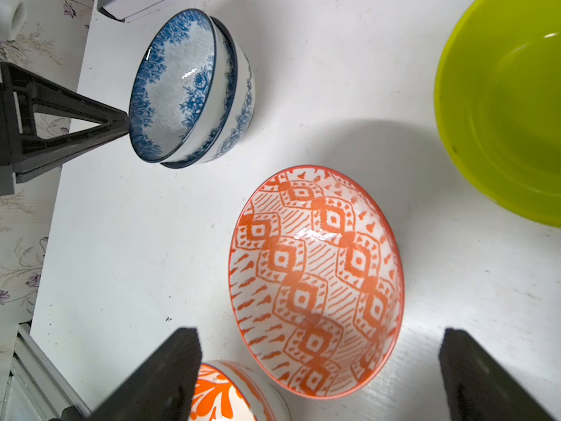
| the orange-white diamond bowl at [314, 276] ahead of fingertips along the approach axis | 0.104 m. |
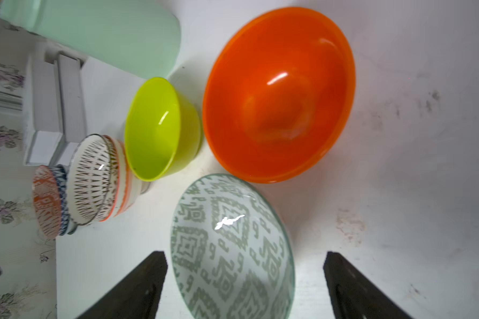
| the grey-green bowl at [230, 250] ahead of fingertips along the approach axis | 0.067 m. |
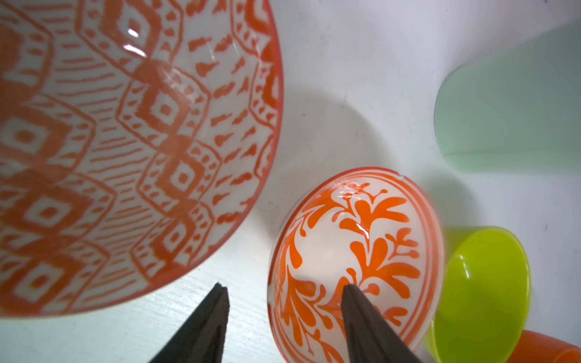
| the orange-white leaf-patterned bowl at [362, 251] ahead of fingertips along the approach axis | 0.052 m. |
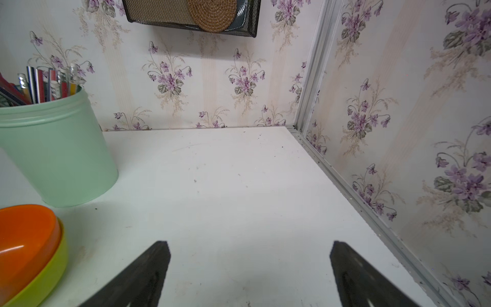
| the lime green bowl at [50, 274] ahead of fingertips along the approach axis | 0.034 m. |
